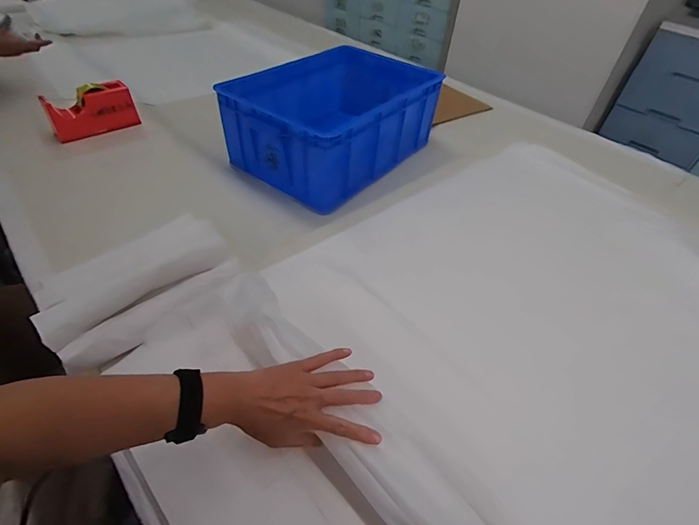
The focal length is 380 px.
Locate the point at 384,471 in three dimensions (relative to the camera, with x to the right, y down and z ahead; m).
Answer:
(0.043, 0.253, 0.464)

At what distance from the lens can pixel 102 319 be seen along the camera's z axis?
1.787 feet

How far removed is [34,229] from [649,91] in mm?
2482

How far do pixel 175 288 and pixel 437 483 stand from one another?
46.1 centimetres

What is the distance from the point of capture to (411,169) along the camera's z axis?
4.747 feet

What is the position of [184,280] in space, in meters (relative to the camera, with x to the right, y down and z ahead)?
(-0.268, 0.029, 0.621)

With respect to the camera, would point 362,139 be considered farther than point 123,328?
Yes

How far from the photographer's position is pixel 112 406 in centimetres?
36.0

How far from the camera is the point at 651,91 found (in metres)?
1.79

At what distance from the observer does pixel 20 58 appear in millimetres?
1087

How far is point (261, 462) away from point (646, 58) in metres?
2.25

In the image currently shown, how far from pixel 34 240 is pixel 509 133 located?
1578 millimetres

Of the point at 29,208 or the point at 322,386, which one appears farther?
the point at 29,208

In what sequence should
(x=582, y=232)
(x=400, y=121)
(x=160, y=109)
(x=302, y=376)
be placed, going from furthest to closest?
(x=160, y=109) > (x=400, y=121) > (x=582, y=232) > (x=302, y=376)

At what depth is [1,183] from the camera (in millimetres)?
936

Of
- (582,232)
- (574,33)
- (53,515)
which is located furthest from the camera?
(574,33)

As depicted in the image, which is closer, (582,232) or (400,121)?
(582,232)

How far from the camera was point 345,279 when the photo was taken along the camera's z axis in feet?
2.63

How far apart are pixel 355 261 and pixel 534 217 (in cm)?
42.7

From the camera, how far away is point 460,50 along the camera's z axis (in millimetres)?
2173

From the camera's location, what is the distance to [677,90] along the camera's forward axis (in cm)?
174.0

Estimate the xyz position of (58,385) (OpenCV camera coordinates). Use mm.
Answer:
(-256, 108, 336)

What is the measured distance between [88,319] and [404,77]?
40.59 inches
